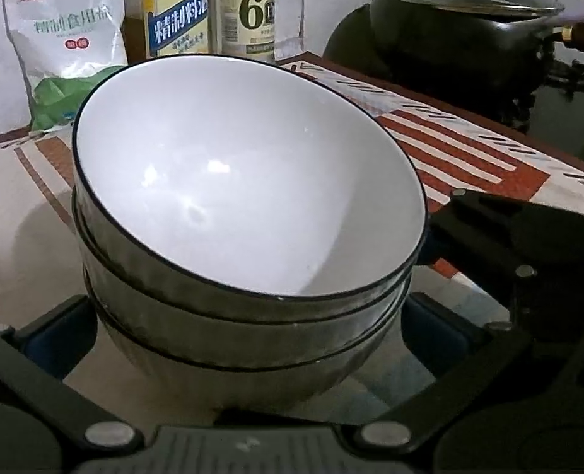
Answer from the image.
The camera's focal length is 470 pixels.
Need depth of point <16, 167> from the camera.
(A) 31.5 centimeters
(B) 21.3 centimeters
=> (A)
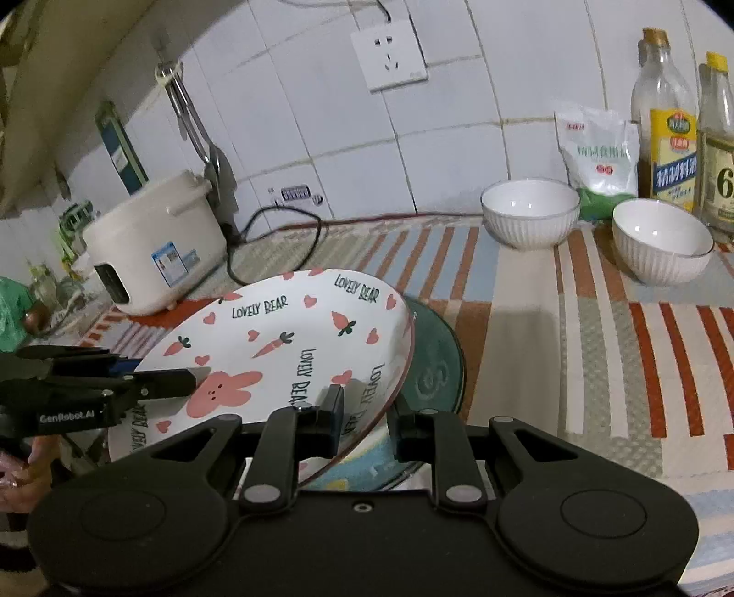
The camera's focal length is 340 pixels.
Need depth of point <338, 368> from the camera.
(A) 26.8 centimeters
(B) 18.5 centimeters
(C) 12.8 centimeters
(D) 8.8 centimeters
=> (B)
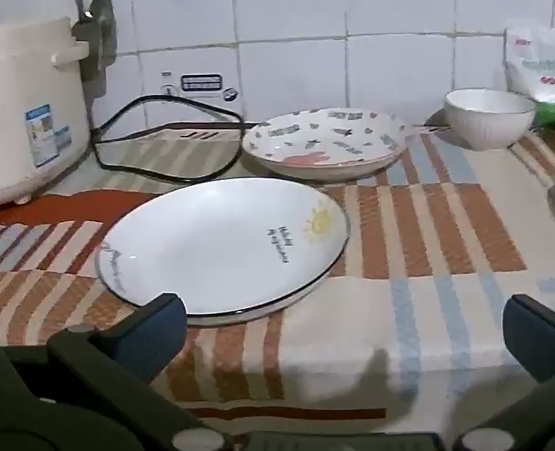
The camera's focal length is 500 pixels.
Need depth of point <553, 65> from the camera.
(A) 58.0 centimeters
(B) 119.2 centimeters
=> (A)
